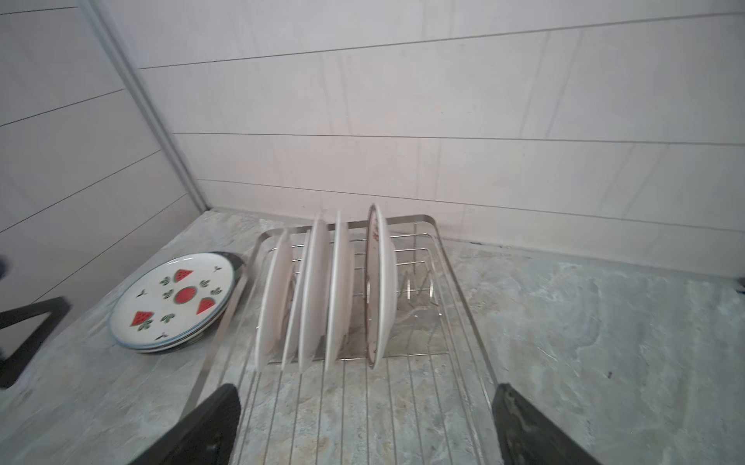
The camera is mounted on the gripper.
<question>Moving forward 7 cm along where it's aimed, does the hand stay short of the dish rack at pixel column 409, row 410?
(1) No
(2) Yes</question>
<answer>2</answer>
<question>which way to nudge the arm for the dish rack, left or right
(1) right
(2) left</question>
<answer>1</answer>
